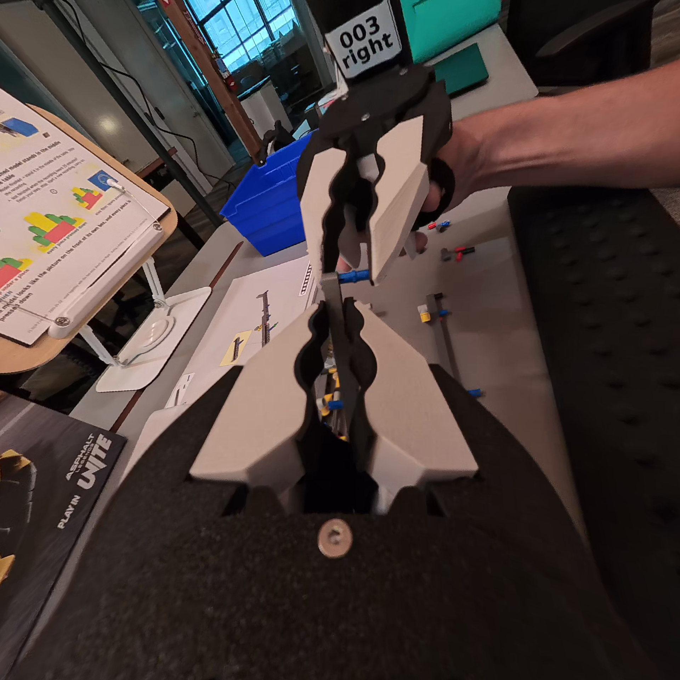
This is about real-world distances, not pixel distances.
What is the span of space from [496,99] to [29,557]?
90.5cm

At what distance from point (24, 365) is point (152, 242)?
22.1cm

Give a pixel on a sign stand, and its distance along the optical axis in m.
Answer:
[73,239], 0.375 m

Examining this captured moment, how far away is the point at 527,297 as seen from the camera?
246 millimetres

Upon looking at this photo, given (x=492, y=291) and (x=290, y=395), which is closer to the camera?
(x=290, y=395)

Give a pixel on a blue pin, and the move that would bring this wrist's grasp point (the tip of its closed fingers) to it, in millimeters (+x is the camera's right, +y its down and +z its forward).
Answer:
(353, 275), offset (6, -17, -14)

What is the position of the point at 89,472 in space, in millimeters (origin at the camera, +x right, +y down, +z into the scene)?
(-281, 149, 320)

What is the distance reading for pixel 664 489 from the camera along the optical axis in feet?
0.43

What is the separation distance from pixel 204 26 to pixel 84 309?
7236 mm

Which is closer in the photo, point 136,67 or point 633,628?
point 633,628

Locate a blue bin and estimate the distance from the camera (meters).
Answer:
(268,217), 0.467 meters

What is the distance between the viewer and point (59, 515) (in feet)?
0.95

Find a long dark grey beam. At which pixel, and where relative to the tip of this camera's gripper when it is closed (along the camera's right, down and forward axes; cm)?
(333,294), offset (-0.3, -0.7, -1.7)

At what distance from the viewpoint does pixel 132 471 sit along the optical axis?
0.212 ft

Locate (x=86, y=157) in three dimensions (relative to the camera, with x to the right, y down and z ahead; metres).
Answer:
(-0.371, -0.267, 0.418)

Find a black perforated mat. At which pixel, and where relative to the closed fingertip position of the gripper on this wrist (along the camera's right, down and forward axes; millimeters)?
[607,368], offset (160, 31, 18)

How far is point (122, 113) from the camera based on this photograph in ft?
12.35

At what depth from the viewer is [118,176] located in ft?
1.44

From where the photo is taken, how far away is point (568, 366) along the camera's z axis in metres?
0.18

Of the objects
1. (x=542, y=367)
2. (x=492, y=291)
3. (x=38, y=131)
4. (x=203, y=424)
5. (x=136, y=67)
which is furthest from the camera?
(x=136, y=67)

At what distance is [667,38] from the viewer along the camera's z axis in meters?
1.74

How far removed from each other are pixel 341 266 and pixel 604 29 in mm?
891
